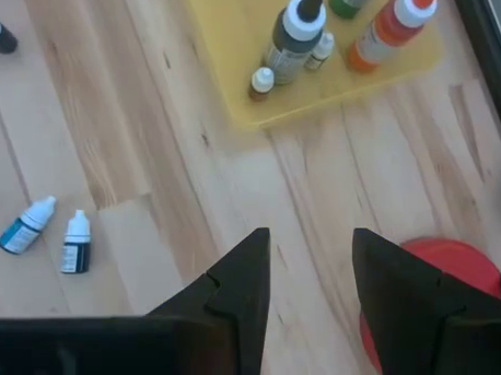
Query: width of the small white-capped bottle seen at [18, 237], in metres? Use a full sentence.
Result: The width of the small white-capped bottle seen at [18, 237] is 0.019m.
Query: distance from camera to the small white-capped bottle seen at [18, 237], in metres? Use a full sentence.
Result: Measured from the camera, the small white-capped bottle seen at [18, 237] is 0.259m away.
